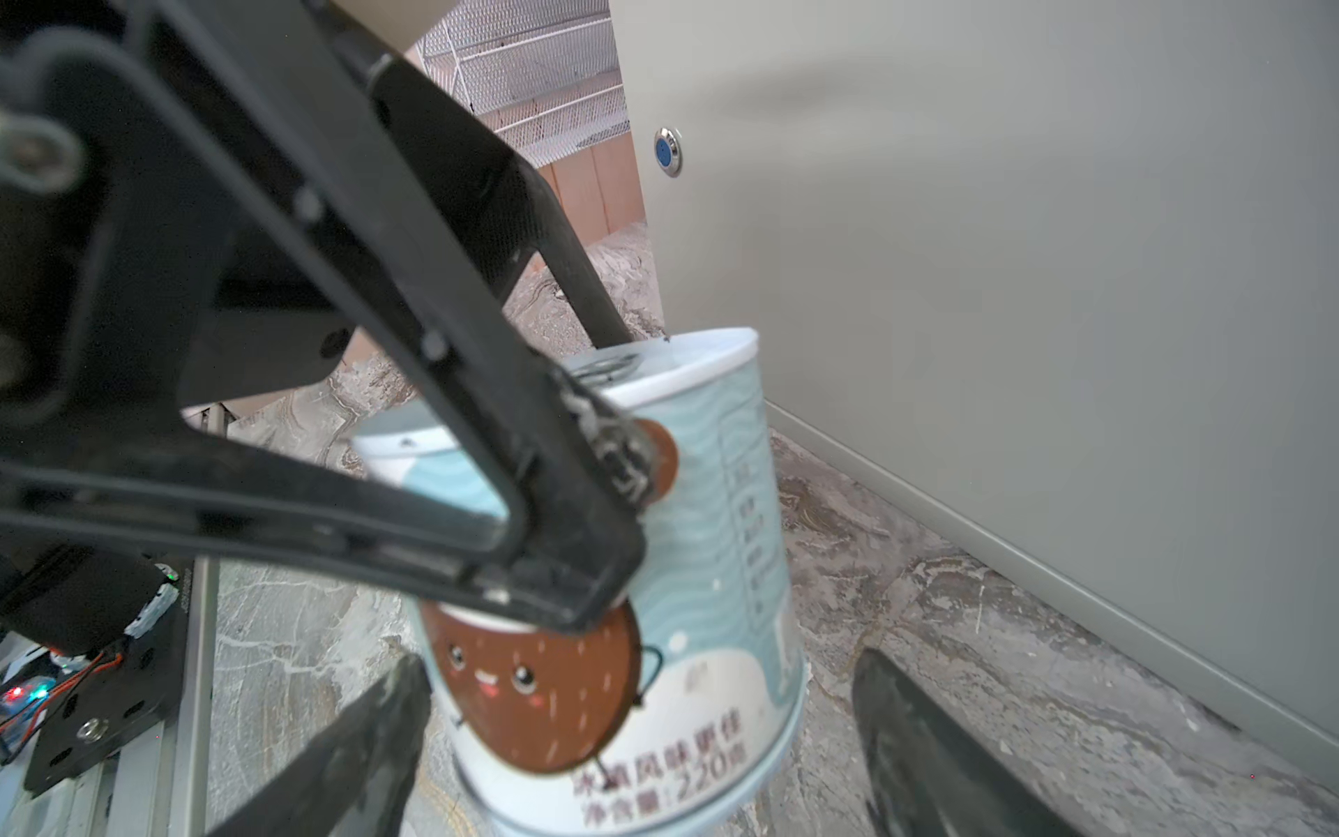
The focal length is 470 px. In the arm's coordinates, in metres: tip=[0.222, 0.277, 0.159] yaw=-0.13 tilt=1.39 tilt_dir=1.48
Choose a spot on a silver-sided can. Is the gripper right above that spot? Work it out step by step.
Silver-sided can: at (630, 727)
Where the gripper would land: (631, 675)
Error right in the picture ~ 0.005 m
Error up in the picture ~ -0.018 m
Picture right, in the arm's axes = (cos(yaw), sin(yaw)) = (cos(-0.13), sin(-0.13)) = (0.992, -0.130)
Picture up, in the arm's axes = (-sin(yaw), cos(yaw)) = (0.130, 0.992)
Move = error right * picture right + error up * picture up = 0.005 * (0.992, -0.130) + (-0.018) * (0.130, 0.992) = (0.003, -0.019) m
Goal = tip + move = (0.222, 0.277) + (0.003, -0.019) = (0.225, 0.258) m
Length of the move = sqrt(0.003**2 + (-0.019)**2) = 0.019 m
Lined up (within 0.02 m)? 0.019 < 0.02, so yes
